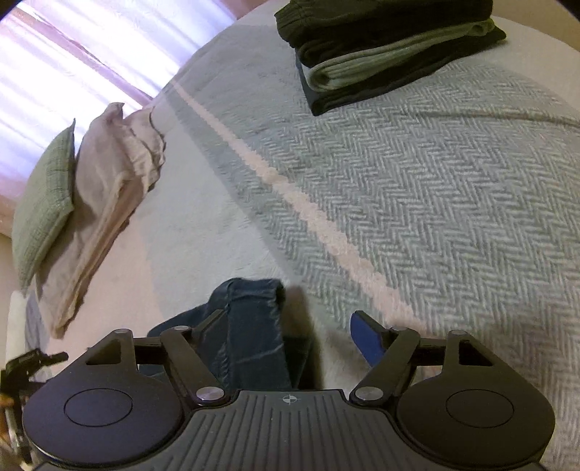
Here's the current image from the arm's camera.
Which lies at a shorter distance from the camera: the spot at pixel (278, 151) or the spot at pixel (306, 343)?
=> The spot at pixel (306, 343)
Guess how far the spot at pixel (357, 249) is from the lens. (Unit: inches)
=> Roughly 11.1 in
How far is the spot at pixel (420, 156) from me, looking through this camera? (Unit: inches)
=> Roughly 10.7 in
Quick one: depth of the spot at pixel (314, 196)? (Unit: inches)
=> Roughly 13.4 in
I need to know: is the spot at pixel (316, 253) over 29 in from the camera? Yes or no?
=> No
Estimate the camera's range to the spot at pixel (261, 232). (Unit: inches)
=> Roughly 14.5 in
